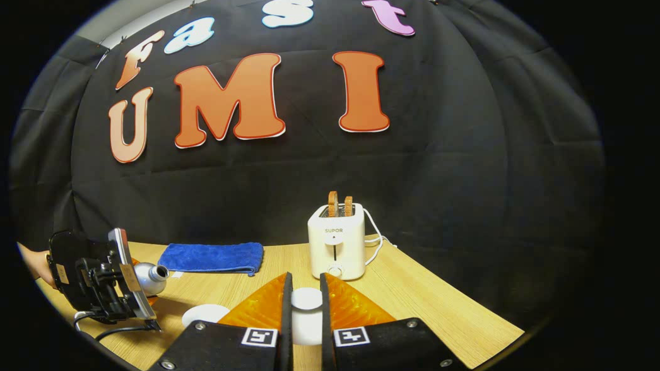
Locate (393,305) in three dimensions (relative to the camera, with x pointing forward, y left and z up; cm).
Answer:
(29.1, -12.3, -24.3)

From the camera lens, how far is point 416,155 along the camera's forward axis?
60.2 centimetres

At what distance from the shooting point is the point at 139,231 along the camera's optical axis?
511 mm

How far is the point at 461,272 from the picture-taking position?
53.8 cm

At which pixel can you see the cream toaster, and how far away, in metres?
(337, 241), 0.380 metres

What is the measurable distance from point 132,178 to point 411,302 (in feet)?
3.068

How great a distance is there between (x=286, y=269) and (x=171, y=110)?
2.185 ft

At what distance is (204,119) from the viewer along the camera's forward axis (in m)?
0.492

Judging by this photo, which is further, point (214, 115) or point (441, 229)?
point (441, 229)

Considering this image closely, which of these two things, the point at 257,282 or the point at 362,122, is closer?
the point at 257,282

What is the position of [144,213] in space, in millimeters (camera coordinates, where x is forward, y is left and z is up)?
(505, 682, -121)

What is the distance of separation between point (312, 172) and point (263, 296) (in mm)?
493

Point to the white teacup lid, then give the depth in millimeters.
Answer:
(306, 297), 110 millimeters

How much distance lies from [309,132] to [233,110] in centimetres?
23.7

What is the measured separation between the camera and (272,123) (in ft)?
1.732

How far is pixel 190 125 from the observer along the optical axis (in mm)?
484

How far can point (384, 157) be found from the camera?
59.5 centimetres

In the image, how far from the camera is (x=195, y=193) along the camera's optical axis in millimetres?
531
